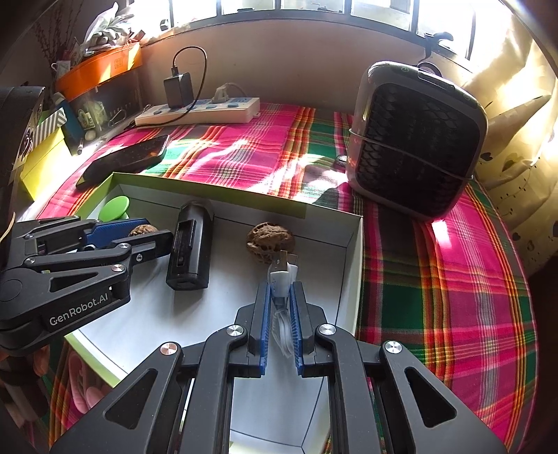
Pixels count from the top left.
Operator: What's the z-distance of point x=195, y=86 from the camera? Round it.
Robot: roughly 16 inches
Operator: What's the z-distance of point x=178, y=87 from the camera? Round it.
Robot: roughly 11 inches
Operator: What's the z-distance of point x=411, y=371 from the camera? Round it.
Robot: roughly 2 inches
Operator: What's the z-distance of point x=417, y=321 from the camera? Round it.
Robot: roughly 5 inches
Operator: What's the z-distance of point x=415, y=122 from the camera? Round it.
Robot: roughly 5 inches
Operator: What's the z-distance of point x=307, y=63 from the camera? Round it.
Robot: roughly 13 inches
